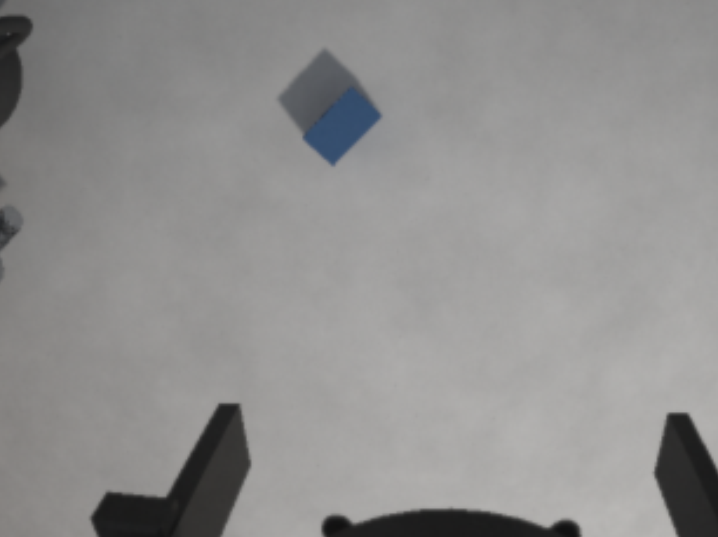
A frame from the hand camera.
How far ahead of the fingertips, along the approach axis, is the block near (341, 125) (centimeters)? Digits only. 25.4
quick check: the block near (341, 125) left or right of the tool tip left
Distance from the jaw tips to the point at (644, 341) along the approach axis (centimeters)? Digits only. 31.2
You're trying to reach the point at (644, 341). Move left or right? right
